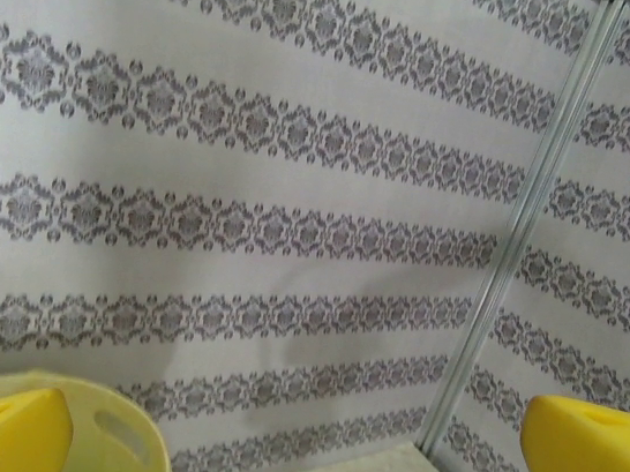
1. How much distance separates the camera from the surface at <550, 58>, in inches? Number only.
31.2
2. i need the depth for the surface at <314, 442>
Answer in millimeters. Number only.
843
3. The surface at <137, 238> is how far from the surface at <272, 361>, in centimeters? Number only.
30.6
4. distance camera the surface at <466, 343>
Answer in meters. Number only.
0.958
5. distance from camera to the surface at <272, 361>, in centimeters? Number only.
71.3
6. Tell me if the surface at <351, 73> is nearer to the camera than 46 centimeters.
no
